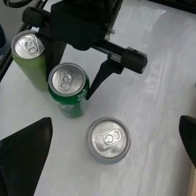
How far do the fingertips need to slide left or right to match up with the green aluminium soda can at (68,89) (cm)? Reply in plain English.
I need to move sideways to line up with the green aluminium soda can at (68,89), and the move is 5.6 cm left.
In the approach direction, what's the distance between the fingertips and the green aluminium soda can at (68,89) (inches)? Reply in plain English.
For the fingertips to be even with the green aluminium soda can at (68,89), the arm must advance 5.9 in.
